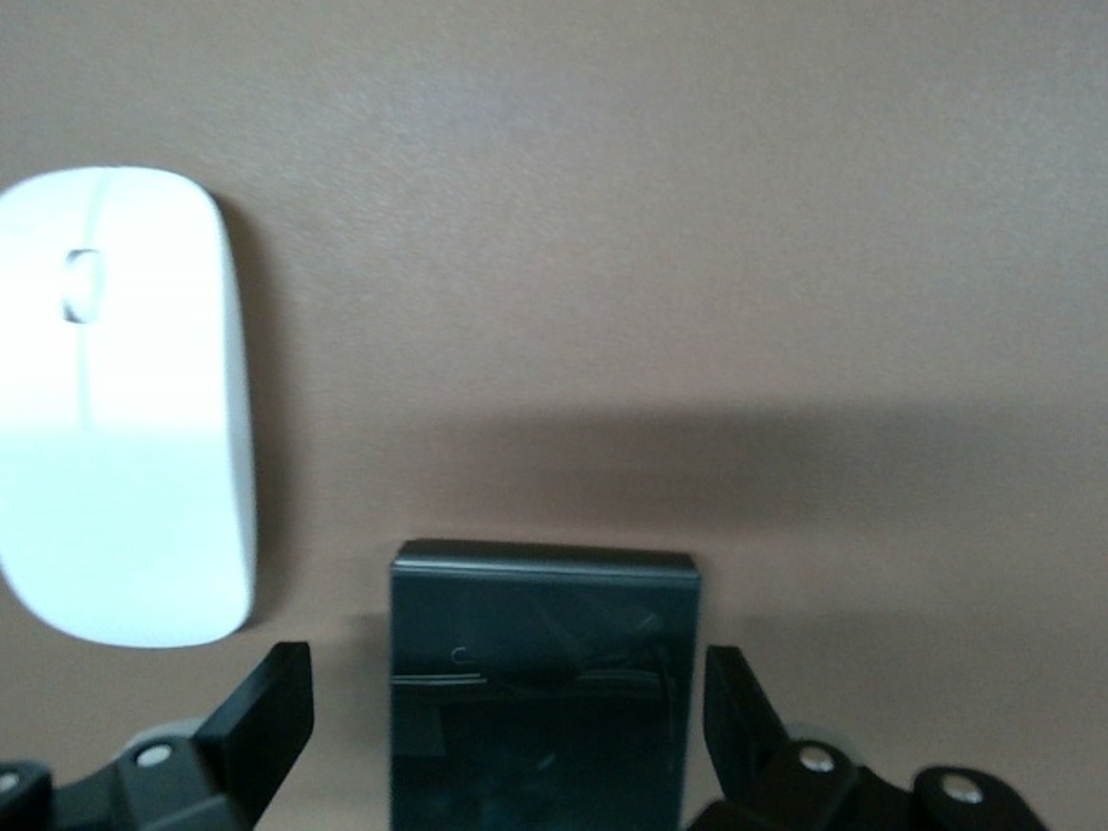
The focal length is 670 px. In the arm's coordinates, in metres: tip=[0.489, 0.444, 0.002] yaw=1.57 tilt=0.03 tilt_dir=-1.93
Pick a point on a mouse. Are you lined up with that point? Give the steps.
Mouse: at (128, 527)
Where the gripper would land: (514, 662)
Gap right in the image ≈ -0.086 m
Gap up in the image ≈ 0.037 m
Image right, in the arm's axes = (cos(yaw), sin(yaw)) = (cos(1.57), sin(1.57)) = (0.001, 1.000)
Image up, in the arm's axes = (-sin(yaw), cos(yaw)) = (-1.000, 0.001)
Move = gap right · image right + gap up · image up = -0.086 · (0.001, 1.000) + 0.037 · (-1.000, 0.001) = (-0.037, -0.086) m
New position = tip + move = (0.489, 0.444) + (-0.037, -0.086) = (0.452, 0.358) m
Length of the move = √((-0.037)² + (-0.086)²) = 0.094 m
Lined up (within 0.02 m)? 0.094 ≥ 0.02, so no
